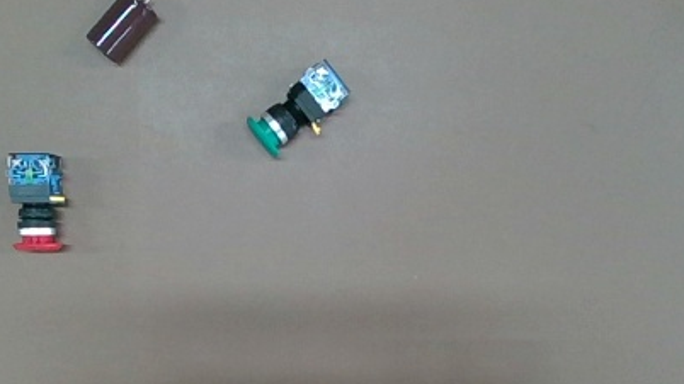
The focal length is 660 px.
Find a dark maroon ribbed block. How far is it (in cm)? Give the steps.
Pixel: (125, 22)
Endpoints: (108, 11), (140, 38)
Size in the image = sqrt((140 - 108)**2 + (38 - 11)**2) = 42 px
True size ~ 3.1 cm
Depth = focal length * true size / size in the image = 660 * 3.1 / 42 = 48.7 cm
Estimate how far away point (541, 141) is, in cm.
53.4
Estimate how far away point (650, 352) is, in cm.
55.5
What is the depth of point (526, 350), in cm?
55.8
